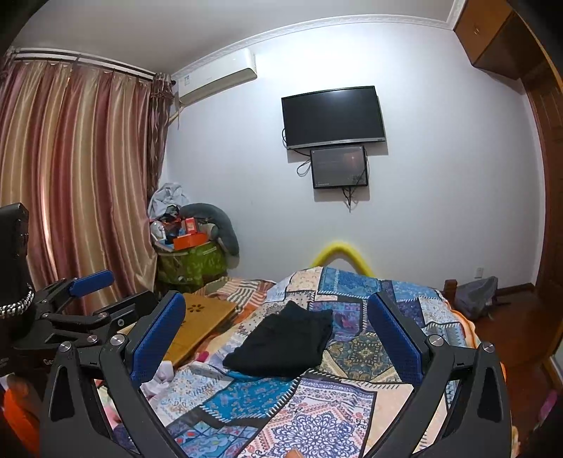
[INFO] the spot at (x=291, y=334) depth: 57.4 cm
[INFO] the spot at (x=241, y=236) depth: 188.3 cm
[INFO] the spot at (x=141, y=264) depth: 156.9 cm
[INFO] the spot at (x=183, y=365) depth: 56.9 cm
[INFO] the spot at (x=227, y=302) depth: 95.1 cm
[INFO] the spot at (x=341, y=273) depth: 91.4 cm
